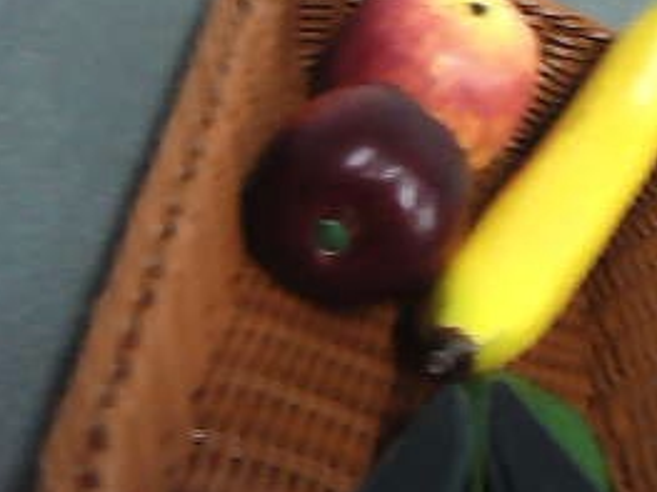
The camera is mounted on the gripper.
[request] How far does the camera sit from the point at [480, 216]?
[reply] Approximately 40.1 cm.
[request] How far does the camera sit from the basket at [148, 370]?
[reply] Approximately 24.9 cm.
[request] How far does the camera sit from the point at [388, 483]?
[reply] Approximately 10.1 cm.
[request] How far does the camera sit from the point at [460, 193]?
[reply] Approximately 33.2 cm.
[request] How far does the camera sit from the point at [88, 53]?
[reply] Approximately 39.6 cm.
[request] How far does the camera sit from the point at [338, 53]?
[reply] Approximately 38.5 cm.
